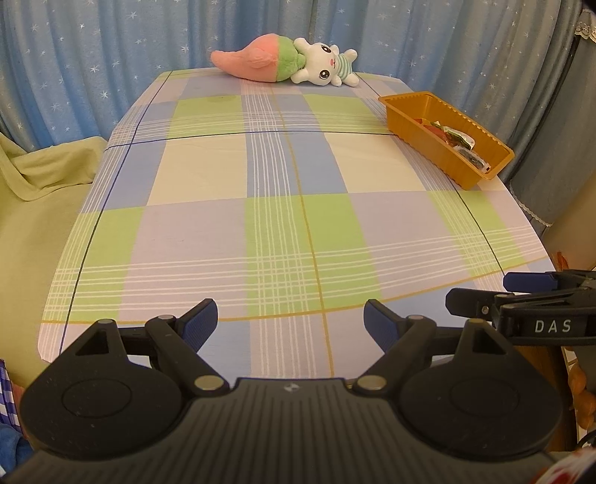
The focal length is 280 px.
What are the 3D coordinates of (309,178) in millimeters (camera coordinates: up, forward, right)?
(88, 417, 28)

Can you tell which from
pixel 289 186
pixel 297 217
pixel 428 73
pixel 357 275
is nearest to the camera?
pixel 357 275

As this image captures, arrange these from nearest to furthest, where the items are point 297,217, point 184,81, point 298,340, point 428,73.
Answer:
point 298,340
point 297,217
point 184,81
point 428,73

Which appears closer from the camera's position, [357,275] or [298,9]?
[357,275]

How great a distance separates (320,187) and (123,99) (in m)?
0.87

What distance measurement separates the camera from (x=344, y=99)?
0.62m

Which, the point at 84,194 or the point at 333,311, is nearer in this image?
the point at 333,311

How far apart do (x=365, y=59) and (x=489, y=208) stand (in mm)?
686

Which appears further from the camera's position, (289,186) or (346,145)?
(346,145)

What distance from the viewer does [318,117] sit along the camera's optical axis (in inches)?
21.38

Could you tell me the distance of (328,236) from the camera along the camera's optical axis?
1.146 feet

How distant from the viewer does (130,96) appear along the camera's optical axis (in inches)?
31.24

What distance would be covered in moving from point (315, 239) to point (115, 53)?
3.030 ft

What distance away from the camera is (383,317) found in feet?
0.37

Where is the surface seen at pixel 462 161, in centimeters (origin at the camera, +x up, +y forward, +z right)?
(12.6, 39.3, 28.9)

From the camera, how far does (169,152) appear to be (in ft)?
1.43

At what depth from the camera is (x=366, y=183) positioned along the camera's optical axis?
0.42 m

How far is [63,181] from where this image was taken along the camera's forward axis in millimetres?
811

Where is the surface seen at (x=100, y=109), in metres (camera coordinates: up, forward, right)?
(0.472, 0.778, -0.709)

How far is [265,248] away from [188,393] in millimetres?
273

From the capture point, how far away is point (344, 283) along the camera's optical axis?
0.31 m

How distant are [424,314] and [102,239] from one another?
42.0cm

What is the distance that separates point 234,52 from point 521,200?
146.6 cm
